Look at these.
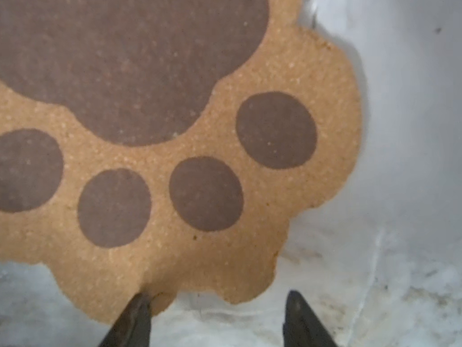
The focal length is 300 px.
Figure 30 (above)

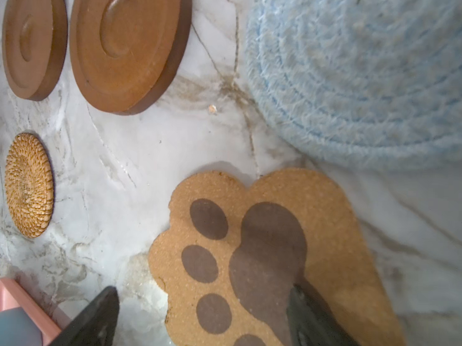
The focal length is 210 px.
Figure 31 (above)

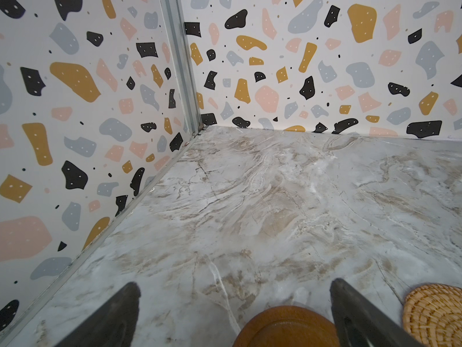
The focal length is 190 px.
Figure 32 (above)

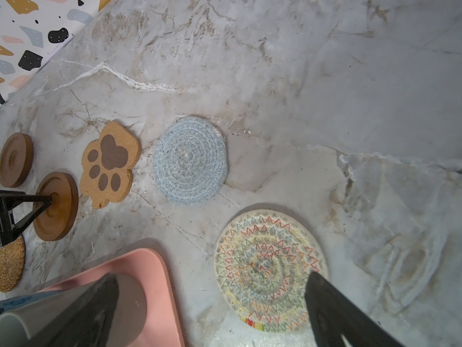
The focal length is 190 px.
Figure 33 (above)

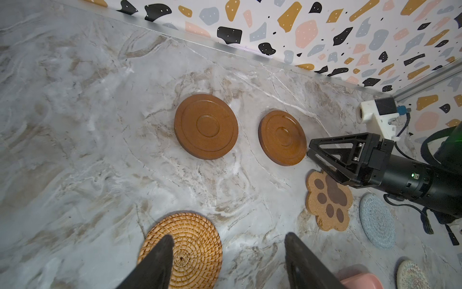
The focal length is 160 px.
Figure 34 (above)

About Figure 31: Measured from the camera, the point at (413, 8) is 0.084 metres away.
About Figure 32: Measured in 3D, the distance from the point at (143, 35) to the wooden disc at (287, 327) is 0.479 metres.
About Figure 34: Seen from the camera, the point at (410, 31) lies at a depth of 0.384 metres.
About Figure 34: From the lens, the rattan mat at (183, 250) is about 0.212 metres away.
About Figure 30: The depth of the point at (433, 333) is 0.135 metres.
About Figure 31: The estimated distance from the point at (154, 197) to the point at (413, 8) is 0.145 metres.
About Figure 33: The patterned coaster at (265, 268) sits 0.196 metres from the camera.
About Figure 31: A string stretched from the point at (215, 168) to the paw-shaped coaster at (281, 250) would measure 0.052 metres.
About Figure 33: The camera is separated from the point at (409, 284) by 0.168 metres.
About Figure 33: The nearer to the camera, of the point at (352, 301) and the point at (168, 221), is the point at (352, 301).
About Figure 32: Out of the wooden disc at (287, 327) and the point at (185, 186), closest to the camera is the wooden disc at (287, 327).
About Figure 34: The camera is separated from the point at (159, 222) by 0.215 metres.
